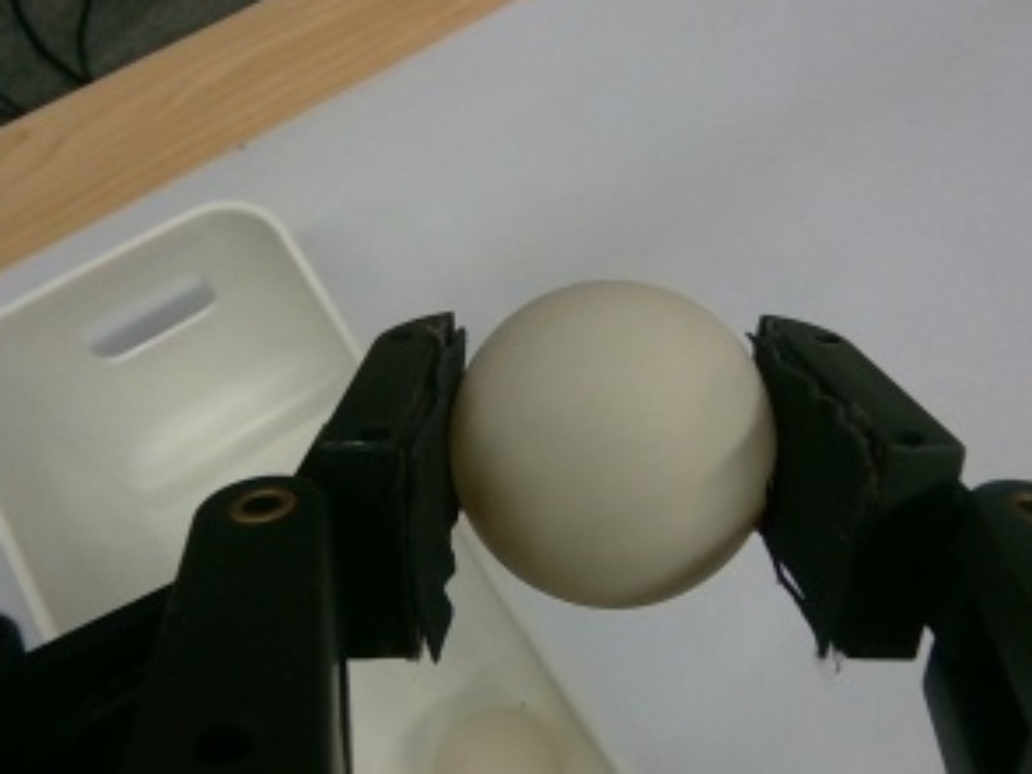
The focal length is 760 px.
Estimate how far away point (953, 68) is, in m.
0.361
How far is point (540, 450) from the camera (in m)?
0.086
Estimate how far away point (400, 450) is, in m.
0.076
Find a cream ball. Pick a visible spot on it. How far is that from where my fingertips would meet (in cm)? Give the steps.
Where the fingertips would meet: at (599, 404), depth ≈ 11.4 cm
Cream ball: at (610, 443), depth ≈ 8.5 cm
Ahead = object depth - fingertip depth = 8.5 - 11.4 = -2.9 cm
Right of the fingertips ≈ -0.1 cm
Down from the fingertips ≈ 0.2 cm
Straight-line distance = √(ahead² + right² + down²) = √((-2.9)² + (-0.1)² + 0.2²) = 2.9 cm
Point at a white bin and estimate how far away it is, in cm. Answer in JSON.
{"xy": [57, 443], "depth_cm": 23.7}
